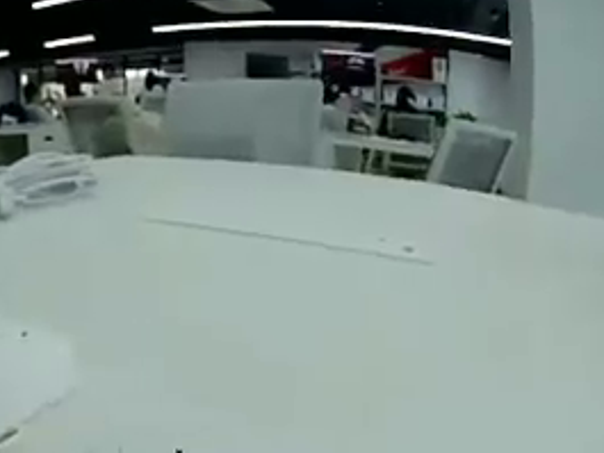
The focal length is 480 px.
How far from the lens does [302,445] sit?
15.7 centimetres

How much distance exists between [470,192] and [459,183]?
2.631 feet

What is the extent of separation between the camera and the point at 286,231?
0.456 meters

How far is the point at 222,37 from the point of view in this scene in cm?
512.0

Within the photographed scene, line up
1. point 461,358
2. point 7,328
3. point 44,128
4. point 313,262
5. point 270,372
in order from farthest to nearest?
point 44,128
point 313,262
point 461,358
point 270,372
point 7,328

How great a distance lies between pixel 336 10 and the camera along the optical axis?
4.908 meters

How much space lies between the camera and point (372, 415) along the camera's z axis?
18.0 cm

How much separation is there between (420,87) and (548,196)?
3.018 metres

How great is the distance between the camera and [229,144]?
124.9 cm

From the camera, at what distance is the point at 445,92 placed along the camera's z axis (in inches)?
198.70

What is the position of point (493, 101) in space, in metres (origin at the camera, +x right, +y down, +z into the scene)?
(2.165, -1.370, 4.864)

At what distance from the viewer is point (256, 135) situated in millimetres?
1227

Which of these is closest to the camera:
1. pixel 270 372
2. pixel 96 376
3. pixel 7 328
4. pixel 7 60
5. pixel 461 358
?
pixel 7 328

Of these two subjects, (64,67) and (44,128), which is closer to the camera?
(44,128)

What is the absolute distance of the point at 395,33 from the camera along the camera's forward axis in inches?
197.10

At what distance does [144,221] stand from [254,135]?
80.6 cm

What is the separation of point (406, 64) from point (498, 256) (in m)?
5.097

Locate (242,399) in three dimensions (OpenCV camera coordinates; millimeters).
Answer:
(-21, 68, 180)

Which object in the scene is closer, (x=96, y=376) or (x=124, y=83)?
(x=96, y=376)

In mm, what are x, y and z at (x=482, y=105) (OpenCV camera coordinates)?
(2045, -1325, 4936)

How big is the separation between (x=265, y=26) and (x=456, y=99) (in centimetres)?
221.5

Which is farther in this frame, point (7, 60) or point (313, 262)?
point (7, 60)

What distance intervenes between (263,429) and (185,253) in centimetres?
21.9
